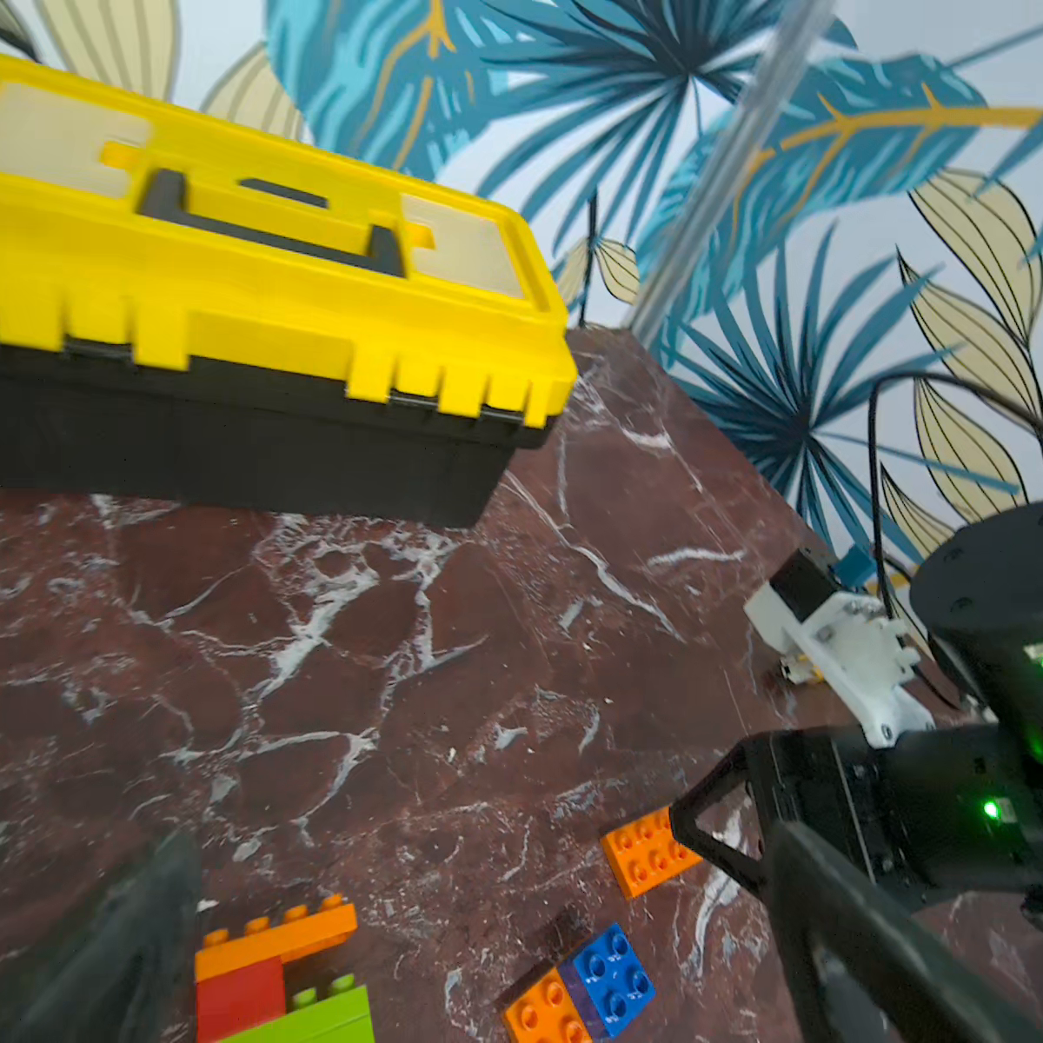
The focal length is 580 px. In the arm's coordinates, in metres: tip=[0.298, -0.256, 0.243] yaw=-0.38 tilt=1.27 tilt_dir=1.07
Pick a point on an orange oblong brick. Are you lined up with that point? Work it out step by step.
Orange oblong brick: pixel (308, 932)
Where the gripper would land if it went straight down: (294, 1020)
Gap right in the picture ≈ 0.000 m
Gap up in the picture ≈ 0.027 m
Picture right, in the arm's axes = (cos(yaw), sin(yaw)) = (cos(-0.38), sin(-0.38)) = (0.929, -0.371)
Picture up, in the arm's axes = (-sin(yaw), cos(yaw)) = (0.371, 0.929)
Move = gap right · picture right + gap up · picture up = 0.000 · (0.929, -0.371) + 0.027 · (0.371, 0.929) = (0.010, 0.025) m
Target = tip + move = (0.298, -0.256) + (0.010, 0.025) = (0.308, -0.231) m
Distance to move = √(0.010² + 0.025²) = 0.027 m
Lined up (within 0.02 m)? 0.027 ≥ 0.02, so no
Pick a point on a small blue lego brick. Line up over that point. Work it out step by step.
Small blue lego brick: pixel (604, 975)
Where the gripper would land if it went straight down: (294, 1020)
Gap right in the picture ≈ 0.138 m
Gap up in the picture ≈ 0.018 m
Picture right, in the arm's axes = (cos(yaw), sin(yaw)) = (cos(-0.38), sin(-0.38)) = (0.929, -0.371)
Picture up, in the arm's axes = (-sin(yaw), cos(yaw)) = (0.371, 0.929)
Move = gap right · picture right + gap up · picture up = 0.138 · (0.929, -0.371) + 0.018 · (0.371, 0.929) = (0.135, -0.034) m
Target = tip + move = (0.298, -0.256) + (0.135, -0.034) = (0.433, -0.290) m
Distance to move = √(0.135² + (-0.034)²) = 0.139 m
Lined up before moving (within 0.02 m)? 0.139 ≥ 0.02, so no
